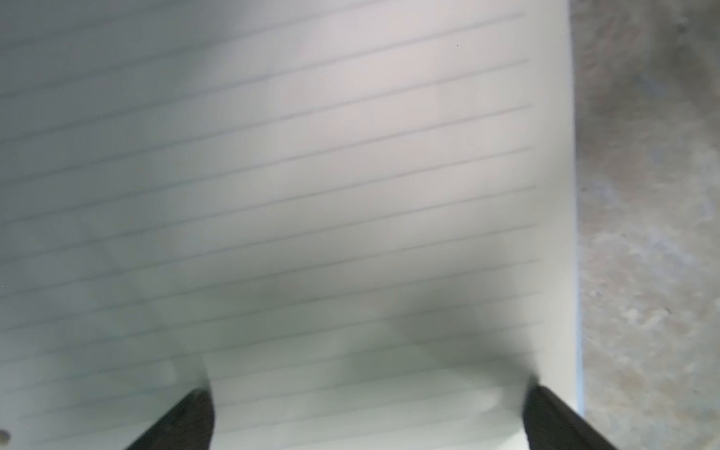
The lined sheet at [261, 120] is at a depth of 8 cm.
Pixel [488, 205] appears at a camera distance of 8 cm.
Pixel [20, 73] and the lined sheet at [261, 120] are 6 cm apart.
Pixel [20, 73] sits 8 cm from the camera.
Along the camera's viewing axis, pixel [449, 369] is 10 cm out.
